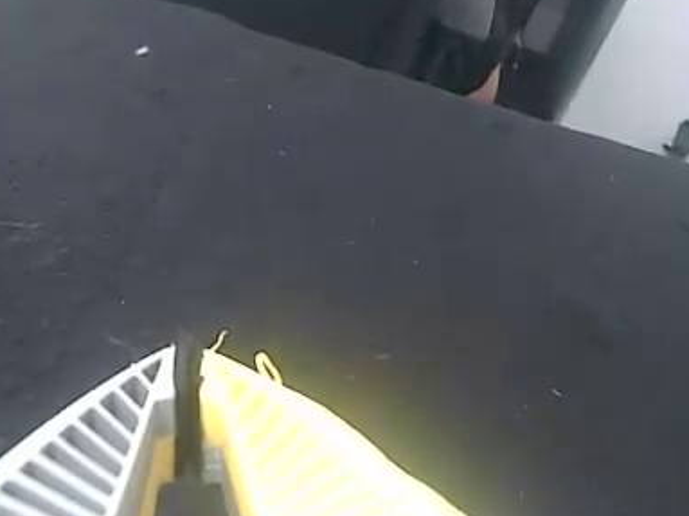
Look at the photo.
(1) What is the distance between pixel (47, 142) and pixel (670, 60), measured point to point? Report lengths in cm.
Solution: 168.7 centimeters
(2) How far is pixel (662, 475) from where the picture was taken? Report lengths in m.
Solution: 0.311 meters
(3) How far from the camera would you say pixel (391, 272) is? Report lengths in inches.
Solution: 14.0 inches
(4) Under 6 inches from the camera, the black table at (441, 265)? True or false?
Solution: False
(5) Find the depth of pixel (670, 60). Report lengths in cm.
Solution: 179.4 centimeters
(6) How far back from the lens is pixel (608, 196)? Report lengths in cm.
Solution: 44.9 centimeters
